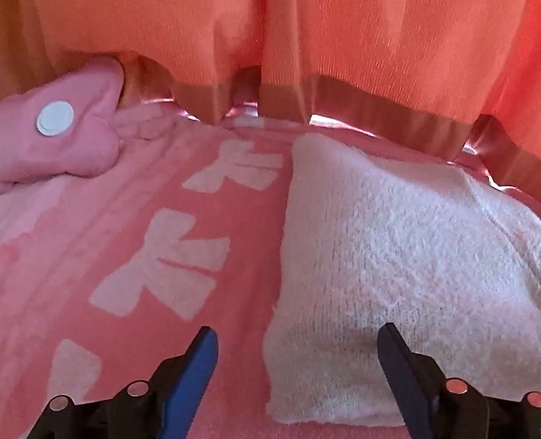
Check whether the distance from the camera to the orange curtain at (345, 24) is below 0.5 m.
yes
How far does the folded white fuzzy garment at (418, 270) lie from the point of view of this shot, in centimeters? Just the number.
13.8
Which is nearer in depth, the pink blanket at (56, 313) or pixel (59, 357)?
pixel (59, 357)
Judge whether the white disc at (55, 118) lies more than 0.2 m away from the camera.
yes
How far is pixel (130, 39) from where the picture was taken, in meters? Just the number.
0.255
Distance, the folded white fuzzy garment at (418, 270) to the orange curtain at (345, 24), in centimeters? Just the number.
27.9
